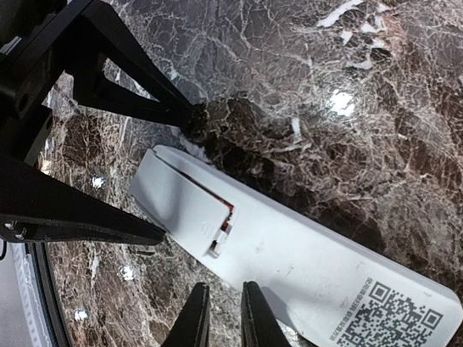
(1) Which way is the QR label seen at (x=387, y=321) from the fingertips, left or right, and how far?
Solution: right 4.9 cm
(2) Is the slim white plastic remote control seen at (x=346, y=298) sitting left or right of the fingertips?
Solution: right
